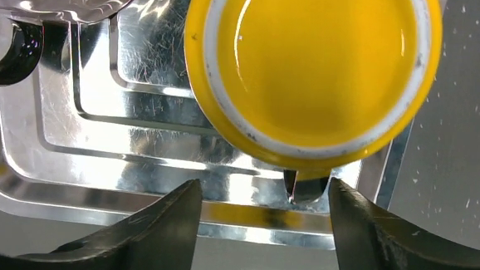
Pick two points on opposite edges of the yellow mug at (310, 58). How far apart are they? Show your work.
Physical size: about 7.8 cm
Edge pixels: (186, 58), (438, 58)
Size in the image = 438 - 186 = 252 px
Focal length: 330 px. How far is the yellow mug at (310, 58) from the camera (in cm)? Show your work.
Depth = focal length * physical size / size in the image = 330 * 7.8 / 252 = 10.2 cm
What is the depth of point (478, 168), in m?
0.204
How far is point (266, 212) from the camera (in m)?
0.209
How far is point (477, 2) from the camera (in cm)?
17.4
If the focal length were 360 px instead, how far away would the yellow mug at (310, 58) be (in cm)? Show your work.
Depth = focal length * physical size / size in the image = 360 * 7.8 / 252 = 11.1 cm
